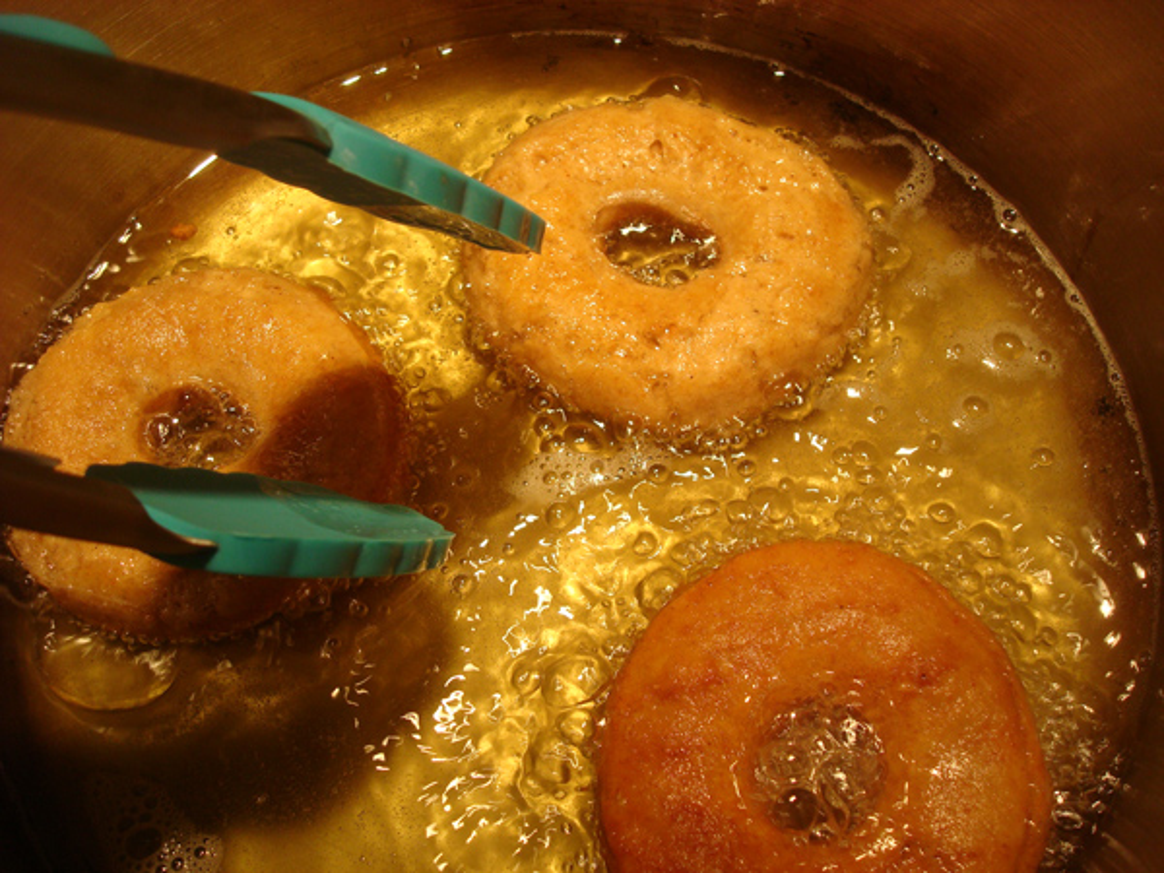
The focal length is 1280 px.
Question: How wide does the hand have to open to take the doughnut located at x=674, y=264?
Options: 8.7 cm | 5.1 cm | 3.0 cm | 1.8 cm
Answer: 8.7 cm

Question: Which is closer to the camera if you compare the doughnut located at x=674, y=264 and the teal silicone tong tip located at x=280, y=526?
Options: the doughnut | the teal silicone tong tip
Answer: the teal silicone tong tip

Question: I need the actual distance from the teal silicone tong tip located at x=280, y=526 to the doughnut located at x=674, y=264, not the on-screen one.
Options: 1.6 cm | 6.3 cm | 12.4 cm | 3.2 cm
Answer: 12.4 cm

